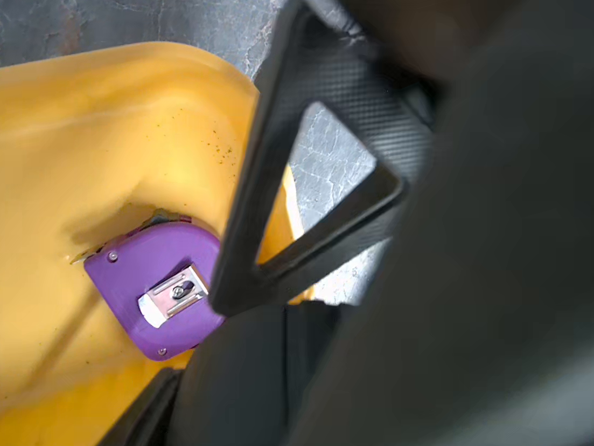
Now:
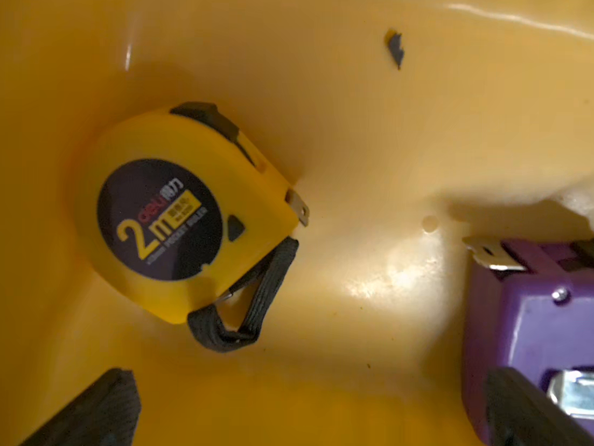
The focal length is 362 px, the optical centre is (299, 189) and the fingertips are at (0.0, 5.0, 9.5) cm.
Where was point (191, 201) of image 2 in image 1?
out of view
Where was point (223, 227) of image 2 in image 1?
out of view
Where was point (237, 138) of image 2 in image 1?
out of view
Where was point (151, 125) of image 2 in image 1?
out of view
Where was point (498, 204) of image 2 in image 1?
[99, 222]
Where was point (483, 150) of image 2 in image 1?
[67, 199]
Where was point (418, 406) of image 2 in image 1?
[126, 366]
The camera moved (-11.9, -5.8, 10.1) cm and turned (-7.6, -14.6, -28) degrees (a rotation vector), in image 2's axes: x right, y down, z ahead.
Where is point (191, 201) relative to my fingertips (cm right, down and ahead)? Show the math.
Match in image 1: out of view, so can't triangulate
Estimated depth ≈ 10.1 cm
Right of the camera = (x − centre x) × depth / focal length = (191 − 299) × 10.1 / 362 = -3.0 cm
Down from the camera = (y − centre y) × depth / focal length = (201 − 189) × 10.1 / 362 = 0.3 cm
From the fingertips = (right, down, depth) − fingertips = (-3.0, 0.3, 10.1) − (0.0, 5.0, 9.5) = (-3.0, -4.7, 0.6) cm
Between the fingers? no
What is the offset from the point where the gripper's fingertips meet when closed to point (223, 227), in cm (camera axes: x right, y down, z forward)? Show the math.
Match in image 1: out of view, so can't triangulate
Estimated depth ≈ 10.3 cm
Right of the camera = (x − centre x) × depth / focal length = (223 − 299) × 10.3 / 362 = -2.2 cm
Down from the camera = (y − centre y) × depth / focal length = (227 − 189) × 10.3 / 362 = 1.1 cm
From the fingertips = (right, down, depth) − fingertips = (-2.2, 1.1, 10.3) − (0.0, 5.0, 9.5) = (-2.2, -3.9, 0.8) cm
Between the fingers? no
